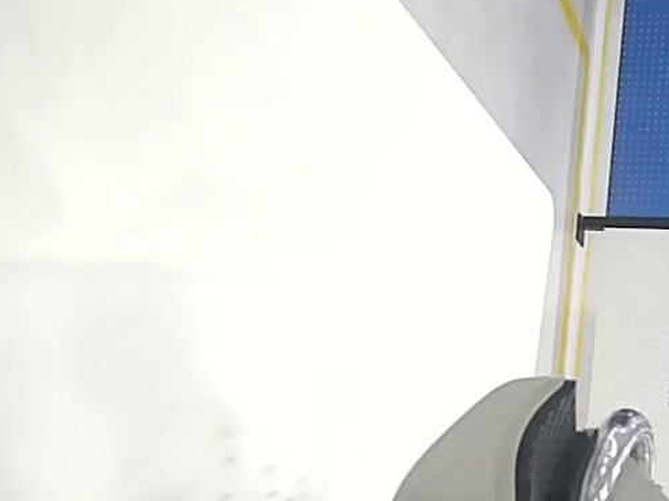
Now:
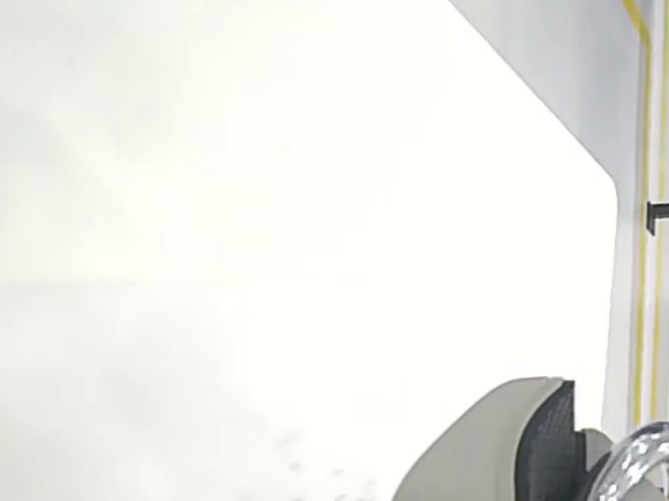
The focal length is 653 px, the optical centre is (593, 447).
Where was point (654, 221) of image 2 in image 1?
[584, 233]
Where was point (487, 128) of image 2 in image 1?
[436, 136]
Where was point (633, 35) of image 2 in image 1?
[573, 49]
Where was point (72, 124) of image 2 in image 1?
[33, 105]
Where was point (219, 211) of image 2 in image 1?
[171, 200]
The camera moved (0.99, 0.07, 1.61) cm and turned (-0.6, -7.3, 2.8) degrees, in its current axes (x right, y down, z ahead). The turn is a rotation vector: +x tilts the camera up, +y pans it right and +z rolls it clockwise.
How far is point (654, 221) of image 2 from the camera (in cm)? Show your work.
In image 1: (584, 233)
Lens distortion: small
Without the rotation = (584, 233) rotated by (0.6, 7.3, -2.8) degrees = (657, 223)
Disparity in x = 657 - 654 = 3 px, too small to triangulate
Depth ≈ 322.8 cm
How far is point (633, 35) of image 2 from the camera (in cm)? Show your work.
In image 1: (573, 49)
Lens distortion: too large to triangulate
Depth ≈ 282.8 cm
